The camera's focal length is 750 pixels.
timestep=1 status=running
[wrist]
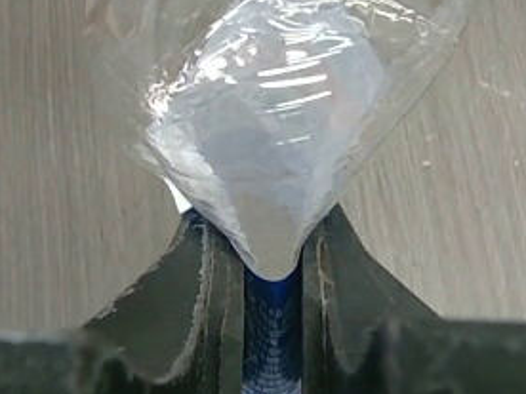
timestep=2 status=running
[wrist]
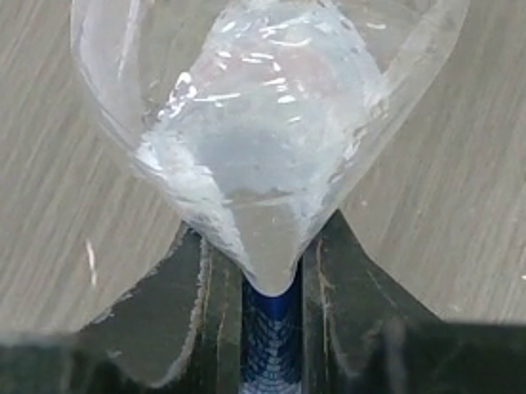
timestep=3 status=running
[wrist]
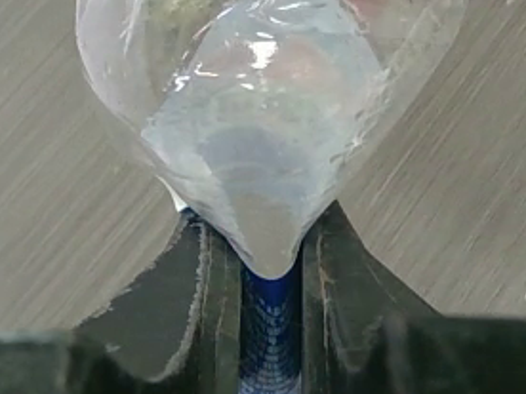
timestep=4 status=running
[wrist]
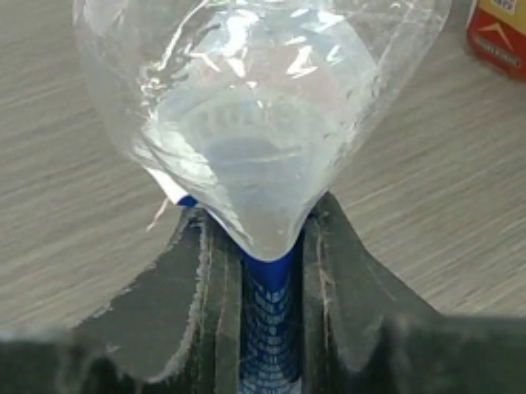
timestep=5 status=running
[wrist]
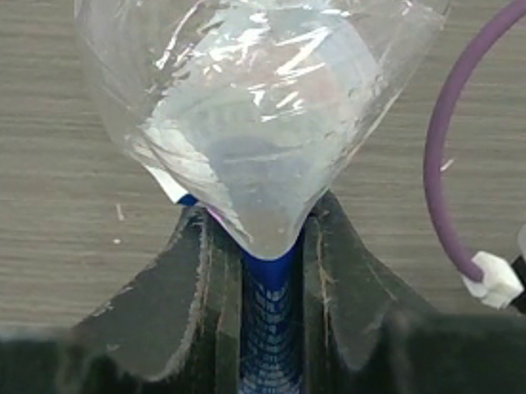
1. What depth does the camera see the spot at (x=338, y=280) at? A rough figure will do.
10 centimetres.
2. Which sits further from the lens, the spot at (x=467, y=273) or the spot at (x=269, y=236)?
The spot at (x=467, y=273).
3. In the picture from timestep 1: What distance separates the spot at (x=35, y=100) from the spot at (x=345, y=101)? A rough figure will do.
30 centimetres.
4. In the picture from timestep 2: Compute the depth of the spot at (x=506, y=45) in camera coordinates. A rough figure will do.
34 centimetres.
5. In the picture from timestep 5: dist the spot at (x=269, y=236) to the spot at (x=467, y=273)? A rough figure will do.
23 centimetres.
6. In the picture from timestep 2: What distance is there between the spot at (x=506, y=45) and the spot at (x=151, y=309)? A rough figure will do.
29 centimetres.
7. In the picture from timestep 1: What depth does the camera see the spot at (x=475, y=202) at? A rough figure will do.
36 centimetres.
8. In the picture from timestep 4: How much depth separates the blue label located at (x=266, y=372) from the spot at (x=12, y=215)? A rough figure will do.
27 centimetres.
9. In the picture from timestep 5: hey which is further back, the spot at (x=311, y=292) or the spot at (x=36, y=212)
The spot at (x=36, y=212).
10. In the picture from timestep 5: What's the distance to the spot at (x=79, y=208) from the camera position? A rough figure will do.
41 centimetres.
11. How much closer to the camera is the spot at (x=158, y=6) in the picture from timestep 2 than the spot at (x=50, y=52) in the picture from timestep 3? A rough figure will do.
45 centimetres.
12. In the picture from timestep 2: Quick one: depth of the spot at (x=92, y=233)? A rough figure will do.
40 centimetres.
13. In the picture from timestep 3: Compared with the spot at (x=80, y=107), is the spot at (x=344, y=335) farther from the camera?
No.
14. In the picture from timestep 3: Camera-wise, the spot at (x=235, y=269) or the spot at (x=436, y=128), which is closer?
The spot at (x=235, y=269).
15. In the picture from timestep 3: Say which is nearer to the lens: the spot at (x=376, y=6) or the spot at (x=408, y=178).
The spot at (x=376, y=6).
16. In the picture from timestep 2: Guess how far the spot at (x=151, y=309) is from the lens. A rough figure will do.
9 centimetres.
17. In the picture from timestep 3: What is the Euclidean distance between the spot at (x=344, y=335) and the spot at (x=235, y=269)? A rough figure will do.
3 centimetres.
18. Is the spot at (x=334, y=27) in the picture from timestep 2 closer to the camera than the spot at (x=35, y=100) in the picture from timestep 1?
Yes.
